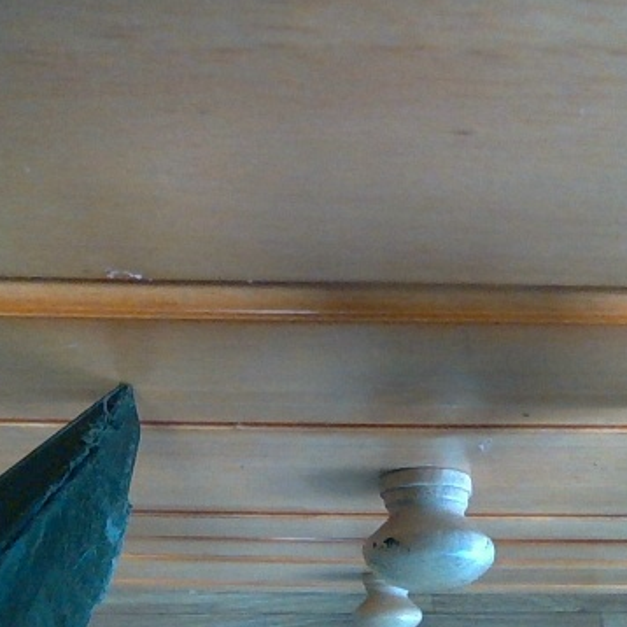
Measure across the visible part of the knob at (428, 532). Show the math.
Real span ≈ 2.4 cm
Edges: (428, 468), (428, 591)
Span in the image = 591 − 468 = 123 px
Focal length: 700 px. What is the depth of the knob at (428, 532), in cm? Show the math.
Distance from the camera = focal length × real span ÷ span in the image = 700 × 2.4 ÷ 123 = 13.7 cm
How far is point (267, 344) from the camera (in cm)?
8.7
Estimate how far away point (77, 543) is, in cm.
8.0
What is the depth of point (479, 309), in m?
0.080
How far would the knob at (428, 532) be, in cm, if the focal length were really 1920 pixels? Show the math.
Distance from the camera = focal length × real span ÷ span in the image = 1920 × 2.4 ÷ 123 = 37.5 cm
